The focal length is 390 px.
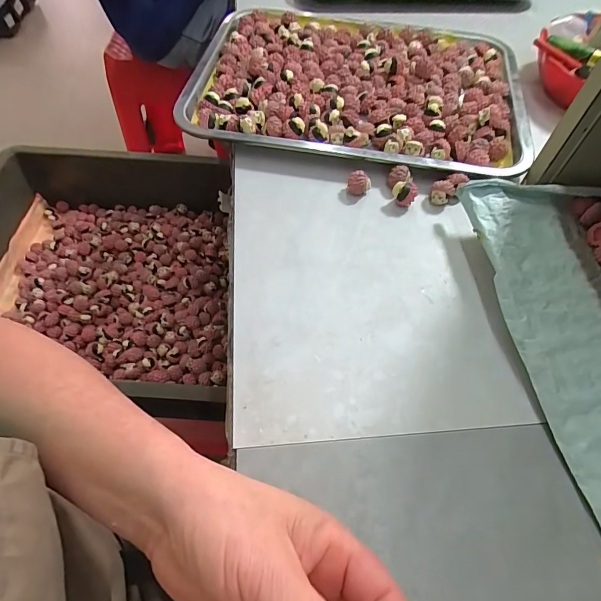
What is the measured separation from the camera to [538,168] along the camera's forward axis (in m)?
0.351

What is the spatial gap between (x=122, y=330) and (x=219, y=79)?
0.371 metres

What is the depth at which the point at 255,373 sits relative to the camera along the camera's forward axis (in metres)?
0.272

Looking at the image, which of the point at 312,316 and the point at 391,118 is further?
the point at 391,118

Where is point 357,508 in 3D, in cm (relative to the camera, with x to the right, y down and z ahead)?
(3.4, 12.4, 22.6)

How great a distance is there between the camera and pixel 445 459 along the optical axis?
0.790 ft

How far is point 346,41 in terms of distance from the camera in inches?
19.08

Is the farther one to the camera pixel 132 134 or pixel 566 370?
pixel 132 134

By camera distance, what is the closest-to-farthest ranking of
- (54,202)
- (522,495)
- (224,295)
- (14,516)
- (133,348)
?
(14,516) → (522,495) → (133,348) → (224,295) → (54,202)

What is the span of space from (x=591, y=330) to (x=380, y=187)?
211 millimetres

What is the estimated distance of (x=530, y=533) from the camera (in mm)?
218

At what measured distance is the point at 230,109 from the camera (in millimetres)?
410

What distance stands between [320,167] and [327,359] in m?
0.201

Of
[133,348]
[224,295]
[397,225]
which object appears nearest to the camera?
[397,225]

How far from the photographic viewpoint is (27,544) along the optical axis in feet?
0.554

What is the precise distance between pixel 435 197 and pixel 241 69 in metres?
0.262

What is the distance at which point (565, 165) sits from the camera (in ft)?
1.098

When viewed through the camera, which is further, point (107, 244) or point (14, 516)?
point (107, 244)

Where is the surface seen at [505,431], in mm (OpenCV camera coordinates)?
(136, 87, 252)

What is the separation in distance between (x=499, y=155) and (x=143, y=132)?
1116 millimetres

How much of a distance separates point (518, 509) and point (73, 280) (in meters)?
0.654

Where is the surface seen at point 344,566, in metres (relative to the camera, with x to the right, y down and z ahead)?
(0.020, 0.122, 0.172)

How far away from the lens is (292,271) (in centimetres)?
32.2
